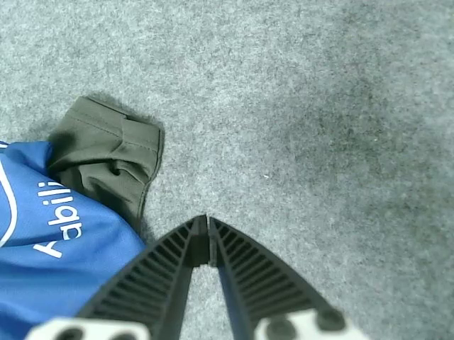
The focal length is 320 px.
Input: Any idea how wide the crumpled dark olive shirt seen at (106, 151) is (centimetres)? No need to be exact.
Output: 8 centimetres, roughly.
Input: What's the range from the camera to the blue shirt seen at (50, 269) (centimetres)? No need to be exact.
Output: 20 centimetres, roughly.
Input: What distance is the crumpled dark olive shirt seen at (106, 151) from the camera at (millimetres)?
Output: Approximately 225 millimetres.
